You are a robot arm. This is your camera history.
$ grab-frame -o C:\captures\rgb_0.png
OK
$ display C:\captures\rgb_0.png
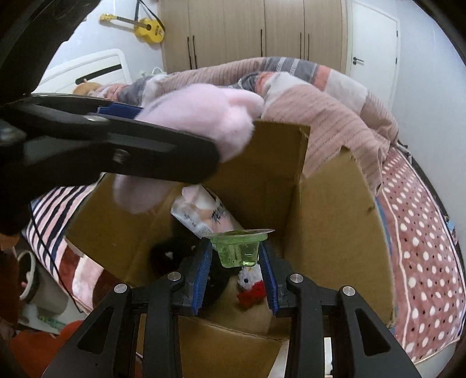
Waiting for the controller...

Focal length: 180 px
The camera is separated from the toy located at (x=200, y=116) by 6 cm.
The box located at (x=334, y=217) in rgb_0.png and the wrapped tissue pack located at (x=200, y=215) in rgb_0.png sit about 13 cm from each other.
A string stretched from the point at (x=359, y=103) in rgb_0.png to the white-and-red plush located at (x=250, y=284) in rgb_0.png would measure 58 cm.
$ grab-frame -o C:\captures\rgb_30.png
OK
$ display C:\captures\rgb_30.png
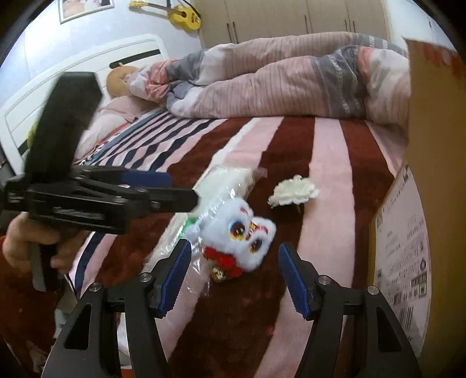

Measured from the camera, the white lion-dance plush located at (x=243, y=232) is 14 cm away.
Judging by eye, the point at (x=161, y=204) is 12 cm from the camera.
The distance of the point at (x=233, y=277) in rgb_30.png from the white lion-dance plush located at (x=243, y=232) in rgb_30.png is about 4 cm.
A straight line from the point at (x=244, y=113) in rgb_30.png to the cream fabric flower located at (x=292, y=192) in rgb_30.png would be 33 cm long.
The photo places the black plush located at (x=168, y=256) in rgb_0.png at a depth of 16 cm.
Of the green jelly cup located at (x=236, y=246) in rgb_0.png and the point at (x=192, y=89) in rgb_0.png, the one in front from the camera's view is the point at (x=192, y=89) in rgb_0.png.
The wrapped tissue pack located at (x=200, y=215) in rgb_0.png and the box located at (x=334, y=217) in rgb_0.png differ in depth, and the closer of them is the box.
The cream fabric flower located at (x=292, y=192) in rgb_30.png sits 17 cm from the camera.
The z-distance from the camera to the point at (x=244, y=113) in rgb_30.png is 42 cm.
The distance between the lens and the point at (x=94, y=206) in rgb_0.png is 10 cm.
